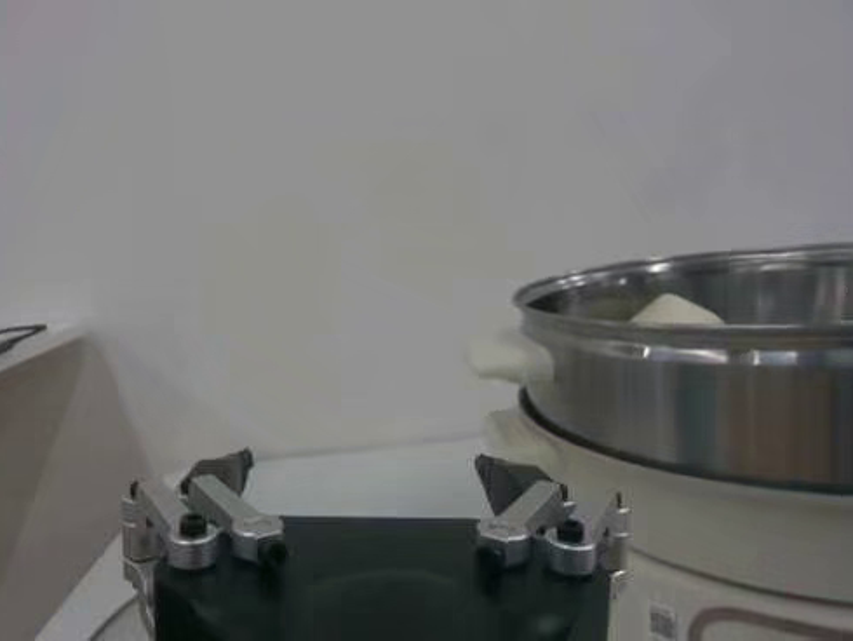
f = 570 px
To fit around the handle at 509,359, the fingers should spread 48 mm.
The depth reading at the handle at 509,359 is 335 mm.
